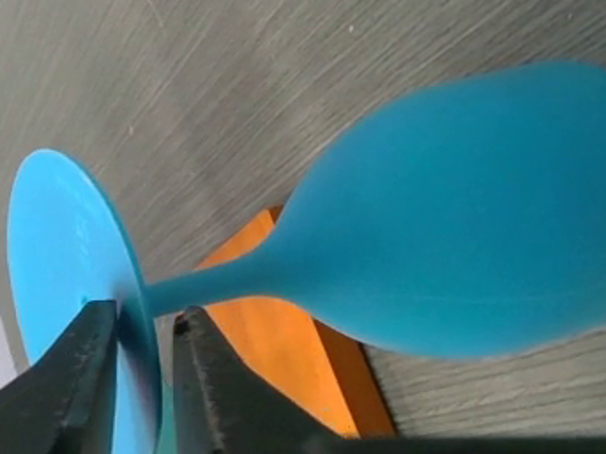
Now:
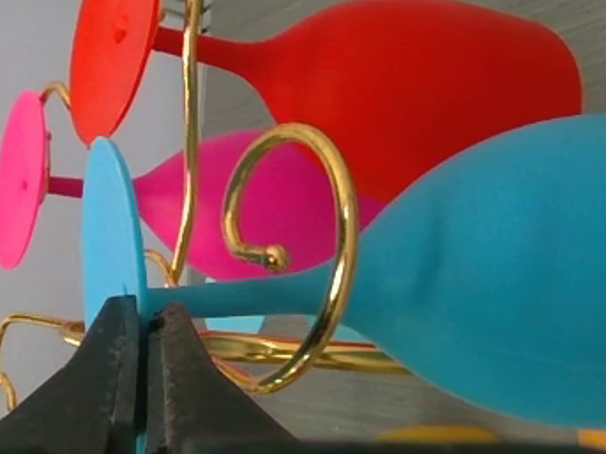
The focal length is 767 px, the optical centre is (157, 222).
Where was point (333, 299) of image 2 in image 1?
moved
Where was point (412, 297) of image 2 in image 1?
moved
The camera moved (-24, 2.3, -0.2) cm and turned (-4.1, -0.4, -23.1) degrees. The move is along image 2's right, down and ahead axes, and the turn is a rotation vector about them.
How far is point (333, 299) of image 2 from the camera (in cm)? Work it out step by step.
In image 1: it moved, so can't triangulate
Depth ≈ 13.5 cm
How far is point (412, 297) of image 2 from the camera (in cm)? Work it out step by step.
In image 1: it moved, so can't triangulate
Depth ≈ 15.4 cm
